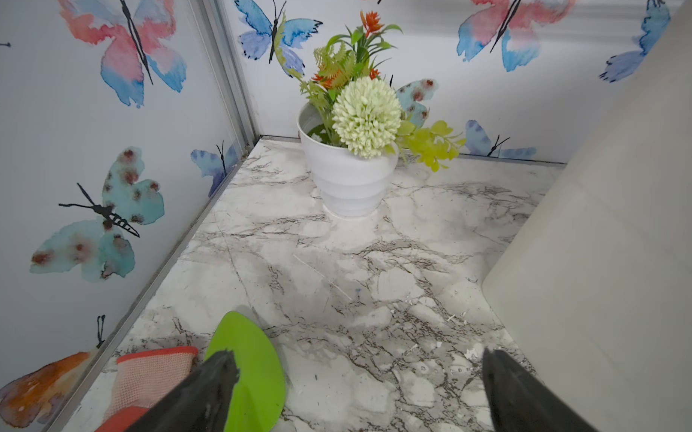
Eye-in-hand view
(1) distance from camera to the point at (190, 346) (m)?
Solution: 0.25m
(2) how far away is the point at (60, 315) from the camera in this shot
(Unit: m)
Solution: 0.27m
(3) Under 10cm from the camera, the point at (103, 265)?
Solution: nope
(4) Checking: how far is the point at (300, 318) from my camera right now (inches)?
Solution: 10in
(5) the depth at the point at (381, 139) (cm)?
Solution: 23cm
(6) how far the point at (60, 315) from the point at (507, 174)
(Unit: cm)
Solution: 60cm
